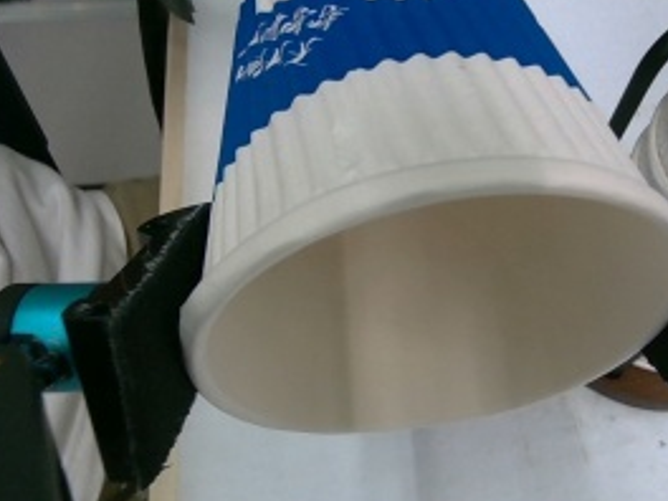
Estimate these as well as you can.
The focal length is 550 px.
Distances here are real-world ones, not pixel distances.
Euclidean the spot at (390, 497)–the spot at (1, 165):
33cm.
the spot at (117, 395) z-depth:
7cm.
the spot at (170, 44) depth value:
36cm.
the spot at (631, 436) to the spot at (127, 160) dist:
107cm.
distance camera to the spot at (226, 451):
23cm.
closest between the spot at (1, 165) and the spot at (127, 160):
The spot at (1, 165).
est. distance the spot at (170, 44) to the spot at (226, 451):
26cm.
